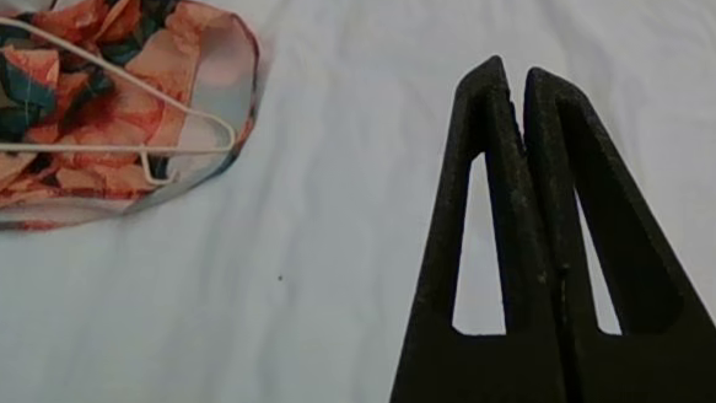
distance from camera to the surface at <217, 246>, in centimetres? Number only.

59.3

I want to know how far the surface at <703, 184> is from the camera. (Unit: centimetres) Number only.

57.1

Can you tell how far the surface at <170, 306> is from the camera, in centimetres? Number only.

57.5

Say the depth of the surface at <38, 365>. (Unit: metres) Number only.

0.566

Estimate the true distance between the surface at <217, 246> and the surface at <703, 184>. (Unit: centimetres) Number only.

36.3

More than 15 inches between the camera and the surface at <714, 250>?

Yes

